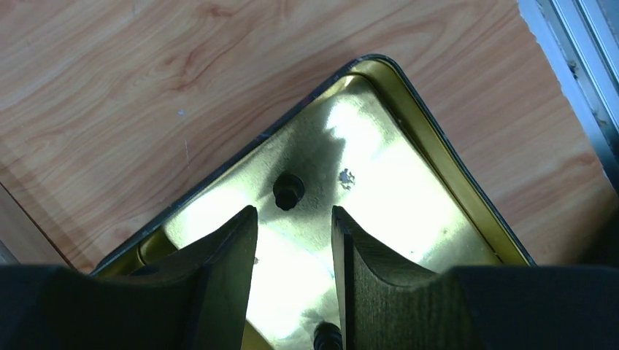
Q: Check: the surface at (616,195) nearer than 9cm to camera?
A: No.
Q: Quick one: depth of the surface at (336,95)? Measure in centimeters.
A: 17.3cm.
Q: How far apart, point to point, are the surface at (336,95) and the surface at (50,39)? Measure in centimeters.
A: 16.0cm.
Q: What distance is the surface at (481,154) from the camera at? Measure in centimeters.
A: 18.1cm.
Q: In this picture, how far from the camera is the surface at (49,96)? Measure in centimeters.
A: 17.6cm.
